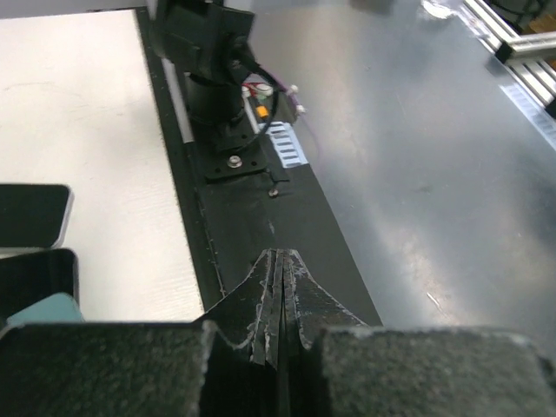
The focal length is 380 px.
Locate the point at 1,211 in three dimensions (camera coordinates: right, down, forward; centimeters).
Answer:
(-25.7, 0.3, 35.3)

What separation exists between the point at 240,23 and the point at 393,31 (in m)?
0.356

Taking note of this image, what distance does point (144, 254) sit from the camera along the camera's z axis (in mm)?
352

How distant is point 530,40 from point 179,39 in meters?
0.552

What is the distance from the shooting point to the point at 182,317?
325 millimetres

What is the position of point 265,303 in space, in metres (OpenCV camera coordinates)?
(-0.003, 0.023, 0.090)

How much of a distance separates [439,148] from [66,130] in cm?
43.6

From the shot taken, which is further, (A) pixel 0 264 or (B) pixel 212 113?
(B) pixel 212 113

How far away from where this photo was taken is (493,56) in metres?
0.581

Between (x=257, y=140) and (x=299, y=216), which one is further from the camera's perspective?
(x=257, y=140)

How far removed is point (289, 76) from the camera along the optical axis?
19.79 inches

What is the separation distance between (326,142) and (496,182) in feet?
0.695

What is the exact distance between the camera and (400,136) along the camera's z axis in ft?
1.531

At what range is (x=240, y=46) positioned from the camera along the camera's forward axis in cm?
33.7

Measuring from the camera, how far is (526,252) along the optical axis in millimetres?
397

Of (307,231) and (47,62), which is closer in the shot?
(307,231)

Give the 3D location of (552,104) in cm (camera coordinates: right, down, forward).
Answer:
(38.5, -14.5, 51.4)

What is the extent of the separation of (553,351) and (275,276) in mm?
367

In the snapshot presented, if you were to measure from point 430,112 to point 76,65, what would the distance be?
1.501ft

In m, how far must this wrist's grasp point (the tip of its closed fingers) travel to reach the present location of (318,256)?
0.222

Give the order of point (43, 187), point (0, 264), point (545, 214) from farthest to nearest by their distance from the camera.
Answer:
point (545, 214) → point (43, 187) → point (0, 264)

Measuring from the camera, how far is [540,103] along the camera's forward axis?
53.3cm

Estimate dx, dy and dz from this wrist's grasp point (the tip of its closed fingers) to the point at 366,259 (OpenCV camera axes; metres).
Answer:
(0.085, 0.031, 0.223)

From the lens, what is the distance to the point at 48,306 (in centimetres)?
30.1

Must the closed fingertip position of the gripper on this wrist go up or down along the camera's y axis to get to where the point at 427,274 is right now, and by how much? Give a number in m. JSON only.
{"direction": "down", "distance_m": 0.047}

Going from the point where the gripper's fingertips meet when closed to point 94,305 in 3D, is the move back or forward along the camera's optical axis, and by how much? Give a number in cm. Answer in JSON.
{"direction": "forward", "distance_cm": 17.3}

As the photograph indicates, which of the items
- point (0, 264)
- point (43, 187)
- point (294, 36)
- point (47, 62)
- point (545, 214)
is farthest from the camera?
point (294, 36)
